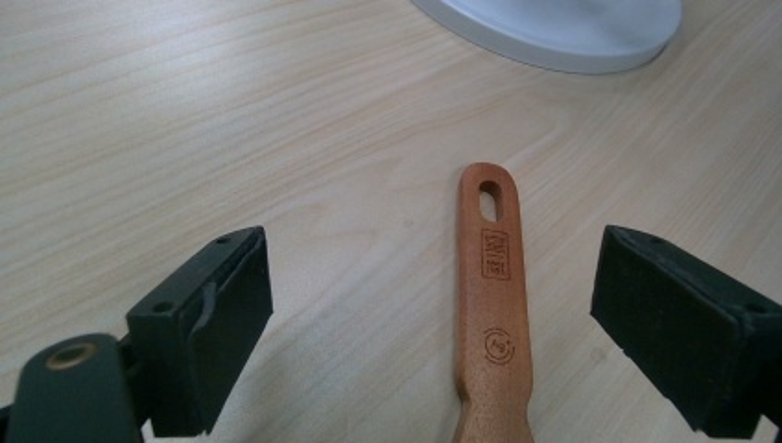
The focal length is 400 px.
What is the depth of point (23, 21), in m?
0.174
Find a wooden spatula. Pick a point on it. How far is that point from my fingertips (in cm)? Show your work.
Where the fingertips would meet: at (425, 248), depth ≈ 11.4 cm
Wooden spatula: at (493, 305), depth ≈ 14.0 cm
Ahead = object depth - fingertip depth = 14.0 - 11.4 = 2.6 cm
Right of the fingertips ≈ 2.6 cm
Down from the fingertips ≈ 2.2 cm
Straight-line distance = √(ahead² + right² + down²) = √(2.6² + 2.6² + 2.2²) = 4.3 cm
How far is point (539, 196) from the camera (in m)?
0.178
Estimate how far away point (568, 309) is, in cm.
15.3
